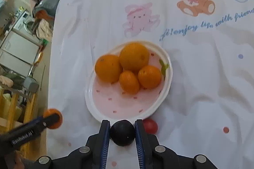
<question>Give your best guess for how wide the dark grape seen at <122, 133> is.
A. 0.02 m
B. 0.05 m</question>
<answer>A</answer>
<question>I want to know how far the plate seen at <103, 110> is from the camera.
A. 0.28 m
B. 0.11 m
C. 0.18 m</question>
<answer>A</answer>
